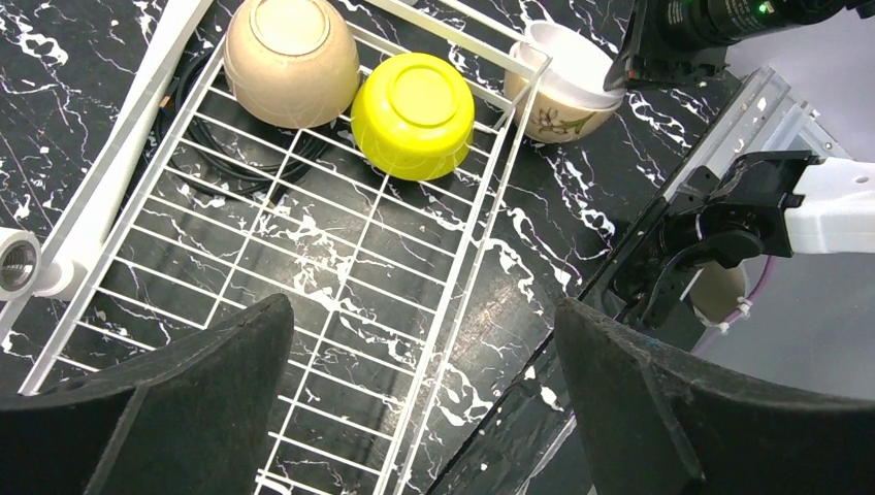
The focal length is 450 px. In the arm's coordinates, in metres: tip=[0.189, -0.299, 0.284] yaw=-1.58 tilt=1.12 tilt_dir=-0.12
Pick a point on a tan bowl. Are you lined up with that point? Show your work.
Tan bowl: pixel (290, 43)
Where the gripper would land if lowered straight down: (359, 336)
Error right in the image: about -0.068 m
Error up in the image: about 0.209 m
Image right, in the arm's axes = (cos(yaw), sin(yaw)) = (cos(-1.58), sin(-1.58)) = (-0.009, -1.000)
Image up, in the arm's axes = (-sin(yaw), cos(yaw)) = (1.000, -0.009)
Move = error right * image right + error up * image up = -0.068 * (-0.009, -1.000) + 0.209 * (1.000, -0.009) = (0.210, 0.066) m
Target = tip + move = (0.189, -0.299) + (0.210, 0.066) = (0.399, -0.233) m
Distance to move = sqrt(0.210^2 + 0.066^2) = 0.220 m
Lined up (within 0.02 m)? 0.220 >= 0.02, so no
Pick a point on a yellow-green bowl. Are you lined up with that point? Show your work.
Yellow-green bowl: pixel (414, 100)
Where the gripper would land if lowered straight down: (359, 336)
Error right in the image: about 0.030 m
Error up in the image: about 0.183 m
Image right, in the arm's axes = (cos(yaw), sin(yaw)) = (cos(-1.58), sin(-1.58)) = (-0.009, -1.000)
Image up, in the arm's axes = (-sin(yaw), cos(yaw)) = (1.000, -0.009)
Move = error right * image right + error up * image up = 0.030 * (-0.009, -1.000) + 0.183 * (1.000, -0.009) = (0.183, -0.032) m
Target = tip + move = (0.189, -0.299) + (0.183, -0.032) = (0.372, -0.331) m
Distance to move = sqrt(0.183^2 + (-0.032)^2) = 0.186 m
Lined up (within 0.02 m)? 0.186 >= 0.02, so no
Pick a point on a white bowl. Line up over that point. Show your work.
White bowl: pixel (573, 79)
Where the gripper would land if lowered straight down: (359, 336)
Error right in the image: about 0.172 m
Error up in the image: about 0.220 m
Image right, in the arm's axes = (cos(yaw), sin(yaw)) = (cos(-1.58), sin(-1.58)) = (-0.009, -1.000)
Image up, in the arm's axes = (-sin(yaw), cos(yaw)) = (1.000, -0.009)
Move = error right * image right + error up * image up = 0.172 * (-0.009, -1.000) + 0.220 * (1.000, -0.009) = (0.218, -0.174) m
Target = tip + move = (0.189, -0.299) + (0.218, -0.174) = (0.407, -0.473) m
Distance to move = sqrt(0.218^2 + (-0.174)^2) = 0.279 m
Lined up to begin with (within 0.02 m)? 0.279 >= 0.02, so no
